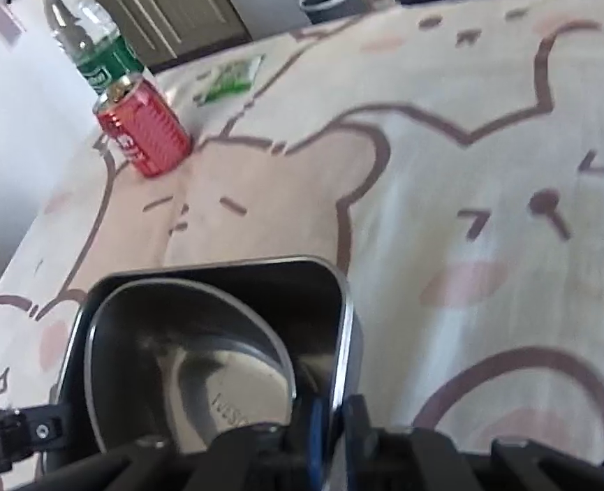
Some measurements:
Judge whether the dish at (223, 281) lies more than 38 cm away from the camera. No.
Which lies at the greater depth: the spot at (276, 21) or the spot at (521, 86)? The spot at (276, 21).
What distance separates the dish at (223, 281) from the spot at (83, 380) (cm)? 7.4 cm.
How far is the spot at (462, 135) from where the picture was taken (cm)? 35.7 cm.
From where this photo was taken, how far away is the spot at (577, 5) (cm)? 39.7 cm.
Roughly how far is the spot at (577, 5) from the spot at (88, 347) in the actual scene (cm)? 47.6 cm.
